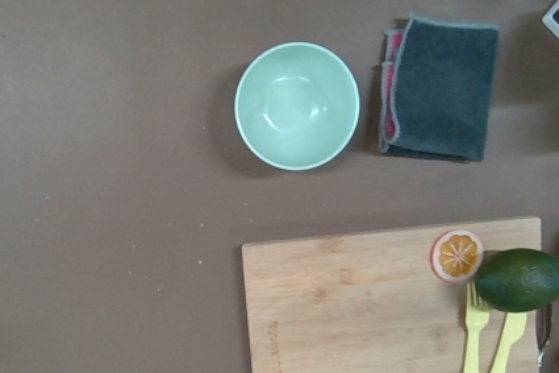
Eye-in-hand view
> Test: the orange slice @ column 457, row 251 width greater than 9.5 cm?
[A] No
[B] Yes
[A]
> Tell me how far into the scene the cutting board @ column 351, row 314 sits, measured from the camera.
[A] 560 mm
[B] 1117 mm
[A]
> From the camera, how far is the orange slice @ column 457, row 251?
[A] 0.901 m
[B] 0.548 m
[B]
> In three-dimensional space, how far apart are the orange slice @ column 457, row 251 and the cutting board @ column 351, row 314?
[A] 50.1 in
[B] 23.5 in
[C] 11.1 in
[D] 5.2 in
[D]
